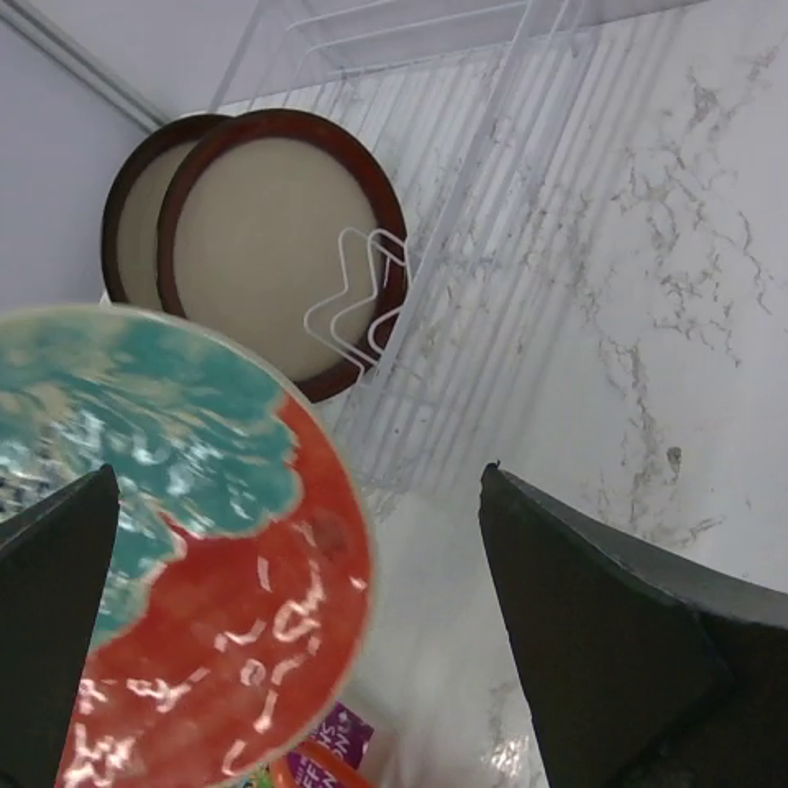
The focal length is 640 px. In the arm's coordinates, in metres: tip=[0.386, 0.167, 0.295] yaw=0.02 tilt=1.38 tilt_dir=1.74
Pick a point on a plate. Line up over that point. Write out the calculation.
Plate: pixel (237, 598)
Going straight down, the gripper lands at: (611, 616)
Error right in the picture ≈ -0.100 m
Error up in the picture ≈ -0.004 m
Picture right, in the arm's axes = (cos(yaw), sin(yaw)) = (cos(0.02), sin(0.02)) = (1.000, 0.020)
Picture up, in the arm's axes = (-sin(yaw), cos(yaw)) = (-0.020, 1.000)
Move = error right × picture right + error up × picture up = -0.100 × (1.000, 0.020) + (-0.004) × (-0.020, 1.000) = (-0.100, -0.006) m
New position = tip + move = (0.386, 0.167) + (-0.100, -0.006) = (0.286, 0.161) m
Distance to move = √((-0.100)² + (-0.006)²) = 0.100 m
Lined up before the move (within 0.02 m)? 0.100 ≥ 0.02, so no
